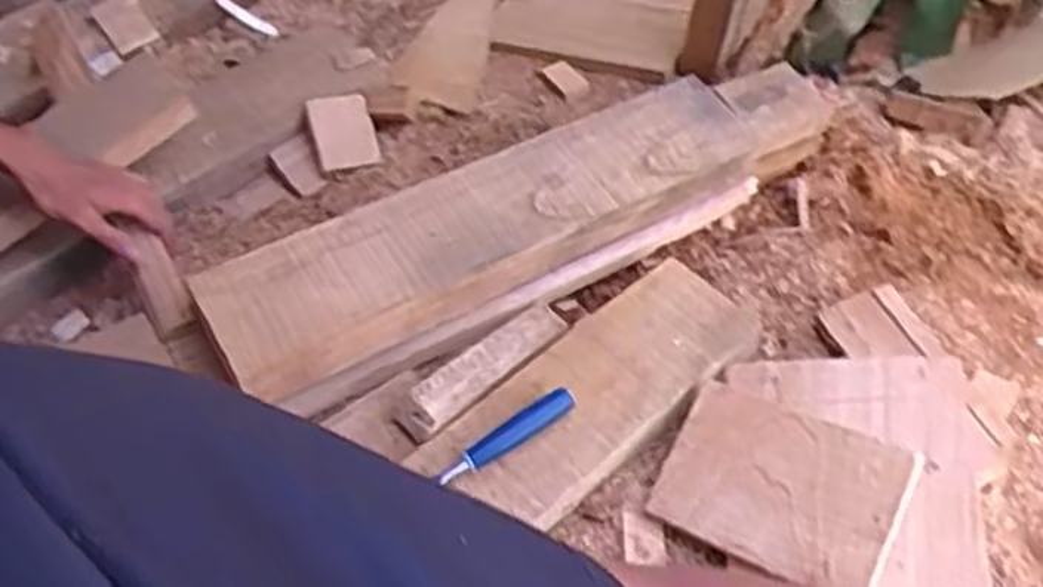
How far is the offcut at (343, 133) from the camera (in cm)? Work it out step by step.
Endpoints: (333, 96), (351, 169)
True span ≈ 8.7 cm
Apparent span = √((351 − 333)² + (169 − 96)²) = 75 px
Focal length ≈ 1020 px
Depth = focal length × true span ÷ apparent span = 1020 × 8.7 ÷ 75 = 118.3 cm
